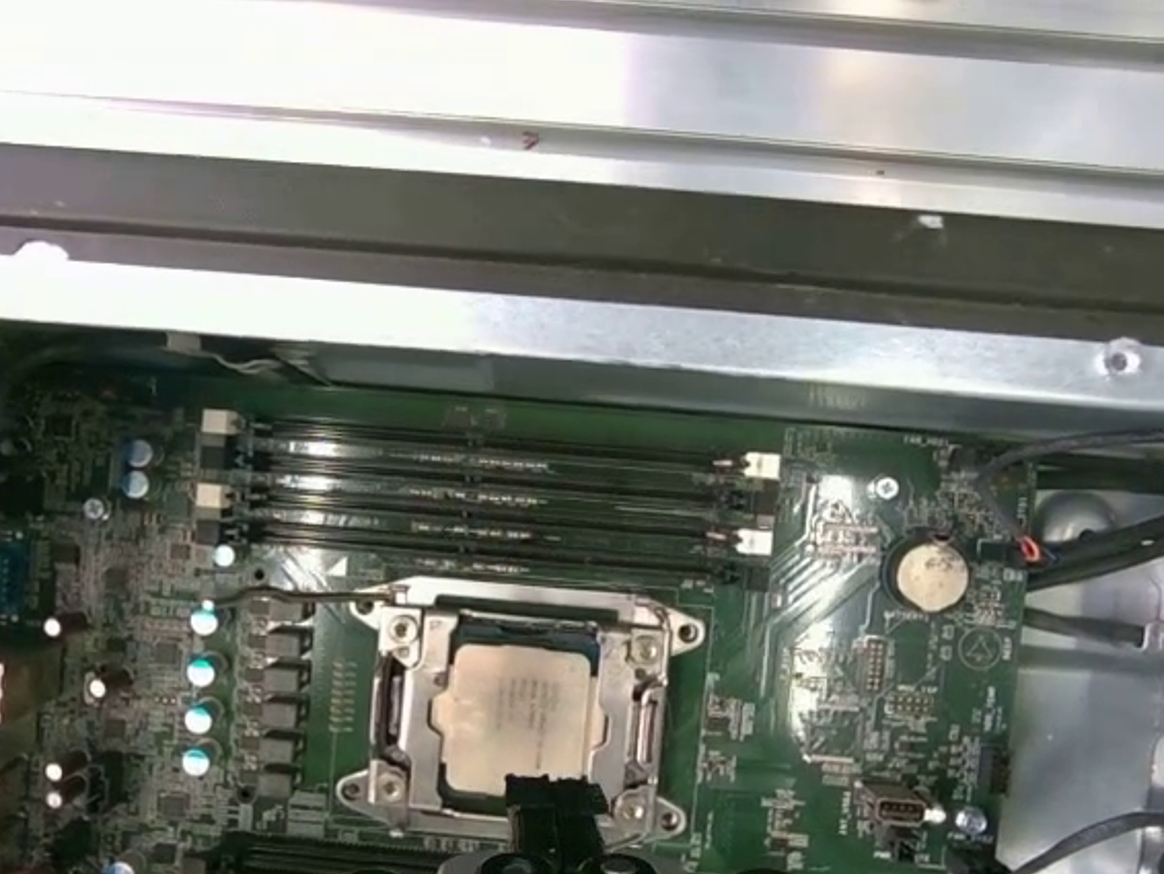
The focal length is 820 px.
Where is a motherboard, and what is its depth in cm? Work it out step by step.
Pixel: (330, 609)
Opposite edges: (62, 678), (1014, 678)
Size in pixels = 1014 - 62 = 952 px
Actual size ≈ 28.5 cm
Depth = focal length × actual size / size in pixels = 820 × 28.5 / 952 = 24.5 cm
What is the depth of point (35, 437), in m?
0.244
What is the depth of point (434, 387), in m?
0.237
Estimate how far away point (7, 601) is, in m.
0.240
